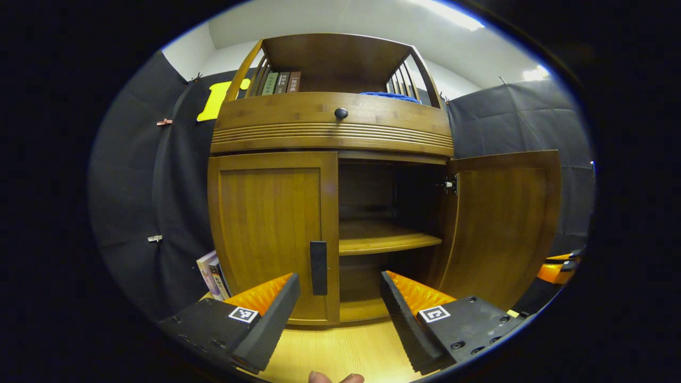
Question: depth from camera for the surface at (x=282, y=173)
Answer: about 12 inches

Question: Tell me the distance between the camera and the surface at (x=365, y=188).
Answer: about 29 inches

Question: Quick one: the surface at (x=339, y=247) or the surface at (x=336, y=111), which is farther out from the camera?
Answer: the surface at (x=339, y=247)

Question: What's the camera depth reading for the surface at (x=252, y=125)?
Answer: about 12 inches

